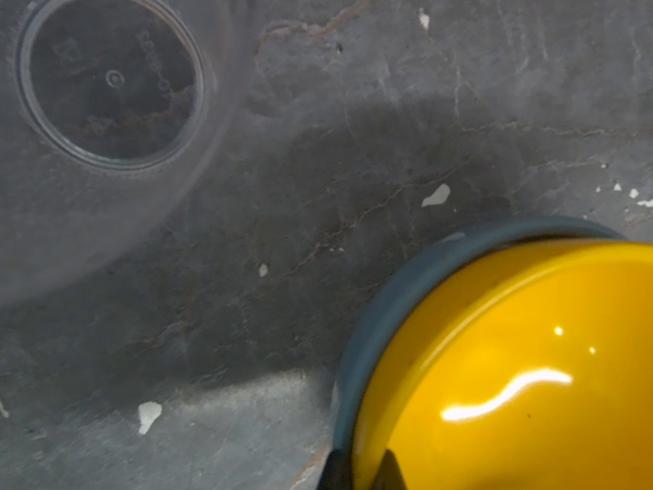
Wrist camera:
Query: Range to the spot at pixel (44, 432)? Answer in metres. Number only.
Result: 0.129
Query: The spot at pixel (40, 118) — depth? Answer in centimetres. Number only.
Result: 11.4
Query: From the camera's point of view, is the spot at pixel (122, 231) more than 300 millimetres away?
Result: No.
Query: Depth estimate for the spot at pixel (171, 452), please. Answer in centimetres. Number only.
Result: 13.7
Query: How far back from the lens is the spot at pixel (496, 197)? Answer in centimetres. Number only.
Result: 14.2
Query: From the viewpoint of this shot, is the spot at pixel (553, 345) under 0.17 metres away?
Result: Yes.
